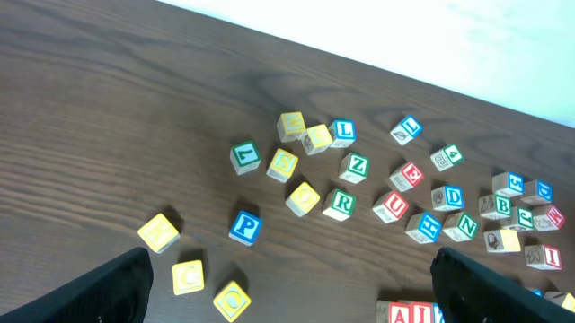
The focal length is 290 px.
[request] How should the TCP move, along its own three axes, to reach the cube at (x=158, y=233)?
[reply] 5.5in to the left / 5.3in down / 6.9in forward
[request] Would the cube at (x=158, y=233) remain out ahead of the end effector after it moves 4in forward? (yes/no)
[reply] Yes
